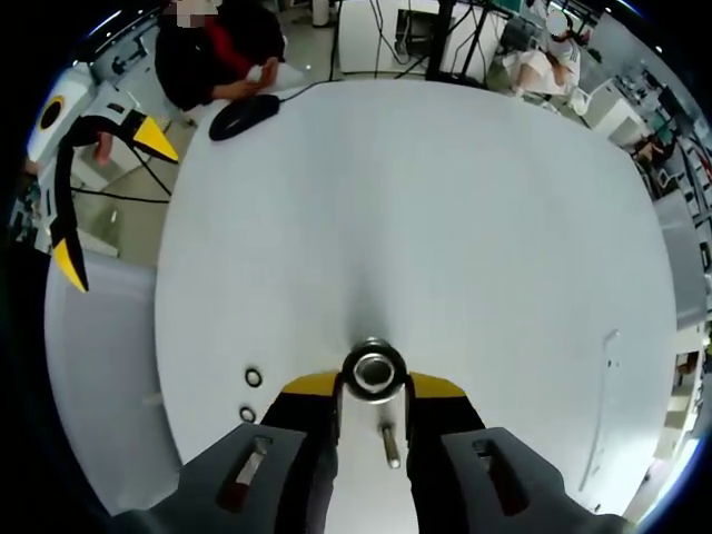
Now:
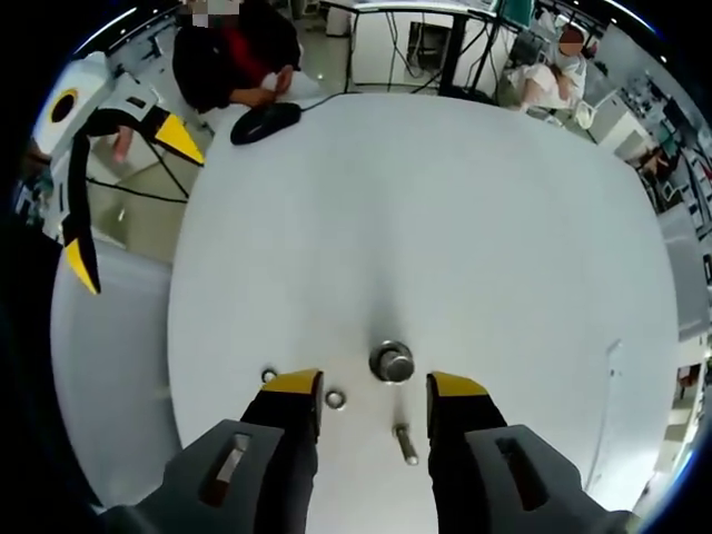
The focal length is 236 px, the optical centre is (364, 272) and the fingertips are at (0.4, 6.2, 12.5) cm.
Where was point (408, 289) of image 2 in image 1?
[394, 286]
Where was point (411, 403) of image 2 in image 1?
[396, 402]
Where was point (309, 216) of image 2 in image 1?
[289, 211]
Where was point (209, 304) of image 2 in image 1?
[193, 306]
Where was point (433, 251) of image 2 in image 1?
[420, 245]
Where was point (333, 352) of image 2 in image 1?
[316, 352]
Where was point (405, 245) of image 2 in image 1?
[390, 239]
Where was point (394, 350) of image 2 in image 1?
[376, 351]
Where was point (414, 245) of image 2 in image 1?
[399, 239]
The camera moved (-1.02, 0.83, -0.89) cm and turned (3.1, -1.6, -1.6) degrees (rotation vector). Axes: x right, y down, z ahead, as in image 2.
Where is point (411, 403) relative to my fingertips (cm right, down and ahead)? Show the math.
Match in image 1: (396, 402)
Lens distortion: large, but it has little effect on this depth
With the camera's turn undone = (396, 402) rotated by (-3.1, 1.6, 1.6) degrees = (400, 421)
Shift in y = 421 - 403 = 18 px
Pixels from centre = 421 - 272 = 149 px
Depth = (focal length × move down - pixels from centre × move ahead) / shift = (236 × 0.83 - 149 × (-0.89)) / 18 = (195.88 - (-132.61)) / 18 = 328.49 / 18 = 18.2 cm
Right of the camera ≈ 4.1 cm
Down from the camera ≈ 11.5 cm
From the fingertips = (right, down, depth) - fingertips = (4.1, 11.5, 18.2) - (0.4, 6.2, 12.5) = (3.7, 5.3, 5.7) cm
Between the fingers? no
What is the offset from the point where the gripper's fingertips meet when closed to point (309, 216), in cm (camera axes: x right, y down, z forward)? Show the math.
Match in image 1: (289, 211)
Lens distortion: too large to triangulate
Depth by eye ≈ 23.9 cm
Right of the camera ≈ -5.8 cm
Down from the camera ≈ -5.9 cm
From the fingertips = (right, down, depth) - fingertips = (-5.8, -5.9, 23.9) - (0.4, 6.2, 12.5) = (-6.2, -12.1, 11.4) cm
Between the fingers? no
